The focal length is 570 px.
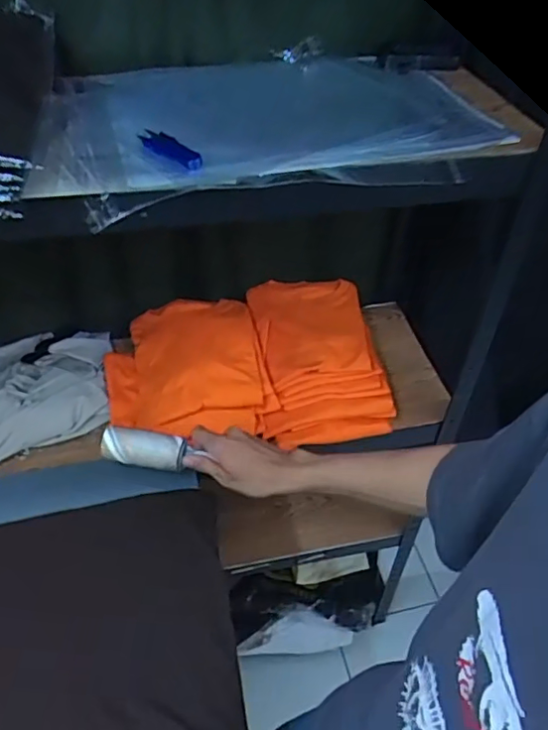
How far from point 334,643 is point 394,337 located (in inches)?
34.39

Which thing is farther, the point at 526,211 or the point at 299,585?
the point at 299,585

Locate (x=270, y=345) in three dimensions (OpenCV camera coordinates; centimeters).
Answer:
(-0.6, -3.4, 99.8)

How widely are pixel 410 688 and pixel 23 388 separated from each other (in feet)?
2.470

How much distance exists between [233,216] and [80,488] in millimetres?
426

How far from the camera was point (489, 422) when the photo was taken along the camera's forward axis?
4.681 ft

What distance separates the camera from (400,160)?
574mm

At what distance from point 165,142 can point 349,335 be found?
17.83 inches

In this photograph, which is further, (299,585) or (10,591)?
(299,585)

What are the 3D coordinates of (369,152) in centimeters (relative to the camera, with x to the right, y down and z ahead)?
(9.7, -21.6, 57.9)

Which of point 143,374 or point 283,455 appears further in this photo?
point 143,374

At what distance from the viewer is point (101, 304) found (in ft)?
3.424

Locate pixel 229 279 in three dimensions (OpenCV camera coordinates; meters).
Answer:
(-0.080, -0.155, 1.028)

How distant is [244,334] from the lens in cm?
94.3

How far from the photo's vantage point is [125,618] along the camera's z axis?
2.300ft

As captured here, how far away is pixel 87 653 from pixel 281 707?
97.5 cm

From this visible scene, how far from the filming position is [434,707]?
1.334ft

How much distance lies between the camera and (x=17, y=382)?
3.127ft

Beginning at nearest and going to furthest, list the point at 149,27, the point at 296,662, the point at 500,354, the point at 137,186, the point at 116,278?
the point at 137,186
the point at 149,27
the point at 116,278
the point at 500,354
the point at 296,662

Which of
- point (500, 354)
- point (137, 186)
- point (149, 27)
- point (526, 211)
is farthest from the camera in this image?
point (500, 354)

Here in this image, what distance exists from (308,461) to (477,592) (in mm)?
313

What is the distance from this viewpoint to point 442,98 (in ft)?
2.228

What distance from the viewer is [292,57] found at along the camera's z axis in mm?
773
